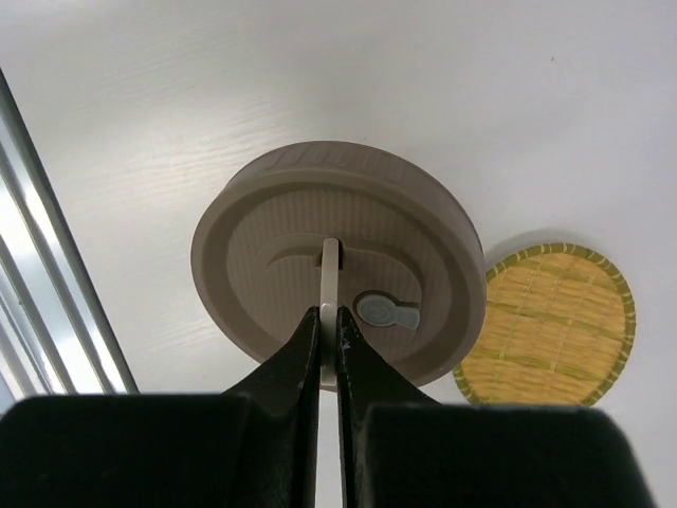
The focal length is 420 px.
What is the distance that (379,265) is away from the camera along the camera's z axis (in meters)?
0.149

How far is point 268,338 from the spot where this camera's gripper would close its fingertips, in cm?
3.7

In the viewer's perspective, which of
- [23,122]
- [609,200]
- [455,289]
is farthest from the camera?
[609,200]

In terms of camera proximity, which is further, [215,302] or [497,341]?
[497,341]

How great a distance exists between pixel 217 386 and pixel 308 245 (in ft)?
0.893

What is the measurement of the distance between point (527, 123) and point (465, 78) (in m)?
0.066

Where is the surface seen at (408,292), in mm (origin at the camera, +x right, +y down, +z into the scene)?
(26, 13, 156)

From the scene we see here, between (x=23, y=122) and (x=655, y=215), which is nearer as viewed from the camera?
(x=23, y=122)

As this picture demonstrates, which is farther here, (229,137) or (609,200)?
(609,200)

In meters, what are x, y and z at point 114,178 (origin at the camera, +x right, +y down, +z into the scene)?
(-0.176, -0.062, 0.324)

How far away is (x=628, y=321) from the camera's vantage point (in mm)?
379

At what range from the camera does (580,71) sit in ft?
1.138

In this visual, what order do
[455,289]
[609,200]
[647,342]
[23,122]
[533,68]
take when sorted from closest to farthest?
[455,289] < [23,122] < [533,68] < [609,200] < [647,342]

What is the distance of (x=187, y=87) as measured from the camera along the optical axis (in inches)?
12.45

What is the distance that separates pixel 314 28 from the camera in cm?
31.7

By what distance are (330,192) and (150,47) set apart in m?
0.262

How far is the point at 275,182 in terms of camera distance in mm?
129

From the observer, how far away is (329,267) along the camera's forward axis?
141 mm

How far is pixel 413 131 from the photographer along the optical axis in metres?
0.342

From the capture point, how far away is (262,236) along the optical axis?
0.484 ft

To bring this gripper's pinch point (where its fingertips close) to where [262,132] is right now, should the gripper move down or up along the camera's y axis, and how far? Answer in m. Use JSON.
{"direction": "up", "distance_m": 0.119}

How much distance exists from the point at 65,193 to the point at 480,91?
1.130 feet

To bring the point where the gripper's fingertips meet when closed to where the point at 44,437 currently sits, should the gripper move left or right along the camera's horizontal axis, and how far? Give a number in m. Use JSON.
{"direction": "left", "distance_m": 0.019}

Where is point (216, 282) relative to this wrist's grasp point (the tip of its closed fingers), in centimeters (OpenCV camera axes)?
(-4.4, -1.1, 1.2)

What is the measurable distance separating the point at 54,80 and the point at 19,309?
0.184 meters

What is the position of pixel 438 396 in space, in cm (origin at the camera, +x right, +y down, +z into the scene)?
(9.6, 13.3, 39.7)

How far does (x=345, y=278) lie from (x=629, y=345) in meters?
0.362
